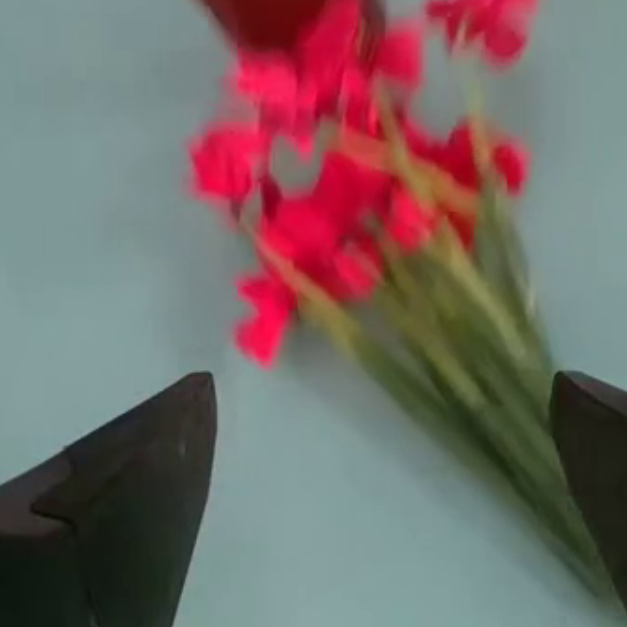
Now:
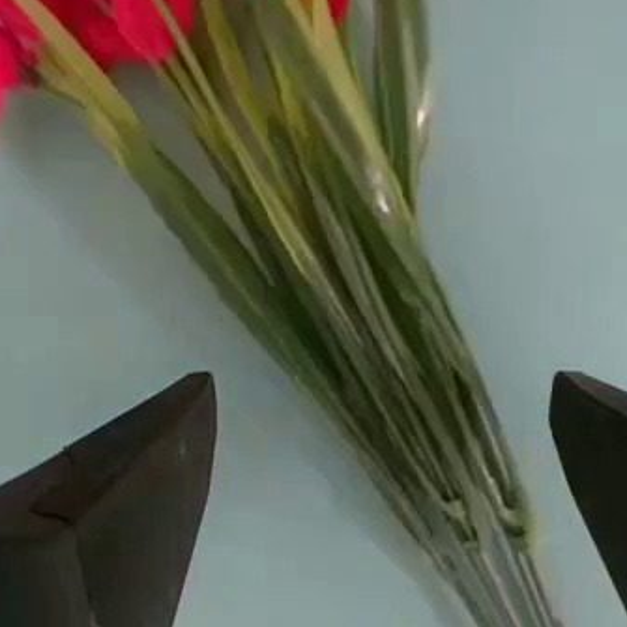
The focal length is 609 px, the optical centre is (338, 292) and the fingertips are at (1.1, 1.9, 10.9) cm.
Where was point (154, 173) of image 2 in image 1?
[373, 357]
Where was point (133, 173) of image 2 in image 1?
[360, 358]
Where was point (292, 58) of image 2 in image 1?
[450, 281]
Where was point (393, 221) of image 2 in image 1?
[526, 362]
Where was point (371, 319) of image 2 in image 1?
[530, 435]
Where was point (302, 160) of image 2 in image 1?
[459, 332]
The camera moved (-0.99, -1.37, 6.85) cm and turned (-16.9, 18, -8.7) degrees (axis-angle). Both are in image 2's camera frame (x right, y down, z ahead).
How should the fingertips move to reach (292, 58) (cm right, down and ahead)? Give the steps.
Match in image 1: (450, 281)
Lens distortion: small
Corrected for the turn = (450, 281) rotated by (16.9, -18, 8.7) degrees = (272, 98)
Disparity in y = 98 - 58 = 40 px
Pixels from centre = 98 - 292 = -194 px
Depth = (focal length * move down - pixels from centre * move ahead) / disparity = (609 * (-1.37) - (-194) * 6.85) / 40 = (-834.33 - (-1328.9)) / 40 = 494.57 / 40 = 12.4 cm
Right of the camera = (x - centre x) * depth / focal length = (292 - 338) * 12.4 / 609 = -0.9 cm
Down from the camera = (y - centre y) * depth / focal length = (58 - 292) * 12.4 / 609 = -4.8 cm
Offset = (right, down, depth) - fingertips = (-0.9, -4.8, 12.4) - (1.1, 1.9, 10.9) = (-2.0, -6.7, 1.5) cm
If I closed now, would that point be between the fingertips? no
